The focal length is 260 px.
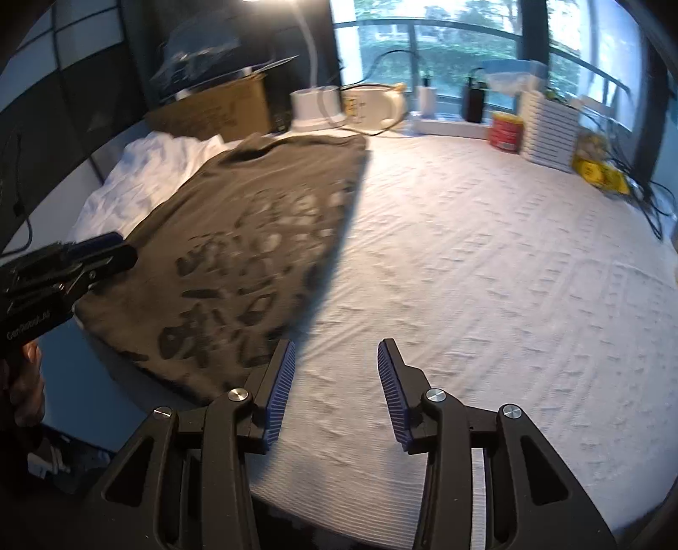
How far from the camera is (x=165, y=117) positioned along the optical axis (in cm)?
37.2

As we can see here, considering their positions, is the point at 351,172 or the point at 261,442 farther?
the point at 351,172

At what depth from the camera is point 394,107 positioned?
1.184 feet

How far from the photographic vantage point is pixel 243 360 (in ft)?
0.449

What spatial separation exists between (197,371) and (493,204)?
302 mm

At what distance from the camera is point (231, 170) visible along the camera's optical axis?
30.0cm

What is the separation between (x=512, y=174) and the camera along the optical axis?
28.0 cm

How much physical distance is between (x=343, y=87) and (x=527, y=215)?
1.277ft

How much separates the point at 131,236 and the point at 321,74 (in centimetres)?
47.7

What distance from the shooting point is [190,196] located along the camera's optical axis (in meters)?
0.258

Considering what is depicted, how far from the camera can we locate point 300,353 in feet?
0.506

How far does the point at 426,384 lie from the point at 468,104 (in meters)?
0.467

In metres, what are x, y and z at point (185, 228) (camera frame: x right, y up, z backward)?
(-0.153, 0.047, -0.227)

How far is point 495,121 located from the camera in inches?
12.34

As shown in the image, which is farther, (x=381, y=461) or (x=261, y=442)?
(x=381, y=461)

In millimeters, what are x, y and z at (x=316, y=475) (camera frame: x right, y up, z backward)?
(-11, -101, -103)

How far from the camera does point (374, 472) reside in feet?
0.337

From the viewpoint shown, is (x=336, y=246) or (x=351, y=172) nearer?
(x=336, y=246)

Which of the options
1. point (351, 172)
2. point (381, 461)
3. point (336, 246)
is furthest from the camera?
point (351, 172)

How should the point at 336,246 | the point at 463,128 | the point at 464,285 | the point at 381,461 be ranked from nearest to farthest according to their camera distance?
1. the point at 381,461
2. the point at 464,285
3. the point at 336,246
4. the point at 463,128

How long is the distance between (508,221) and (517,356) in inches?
5.72

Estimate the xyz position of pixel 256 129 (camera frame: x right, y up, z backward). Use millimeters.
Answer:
(-162, 288, -442)

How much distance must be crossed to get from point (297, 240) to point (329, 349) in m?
0.089
